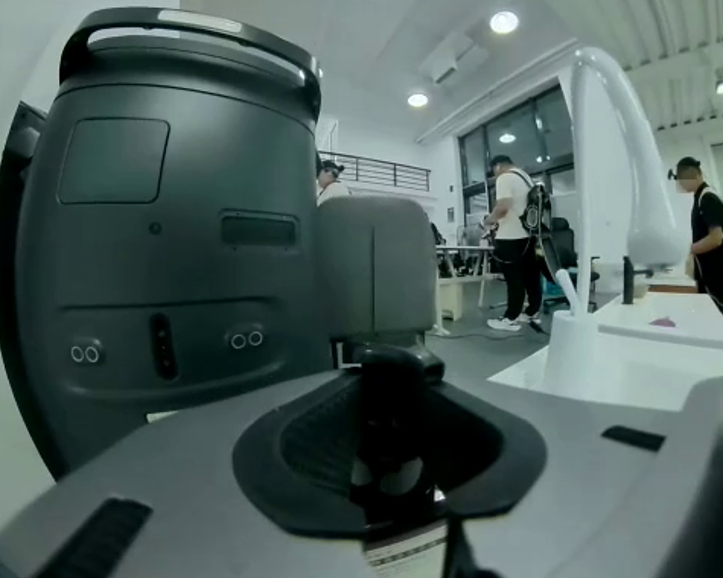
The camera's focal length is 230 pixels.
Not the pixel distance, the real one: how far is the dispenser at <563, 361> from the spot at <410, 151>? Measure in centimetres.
about 657.9 centimetres
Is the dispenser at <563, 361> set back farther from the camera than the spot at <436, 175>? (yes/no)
no
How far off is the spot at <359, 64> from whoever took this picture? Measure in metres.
about 3.333 metres
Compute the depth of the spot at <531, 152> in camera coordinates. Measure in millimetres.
about 3442 millimetres
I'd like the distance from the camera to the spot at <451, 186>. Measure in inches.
about 208.8 inches
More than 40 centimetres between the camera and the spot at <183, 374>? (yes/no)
no
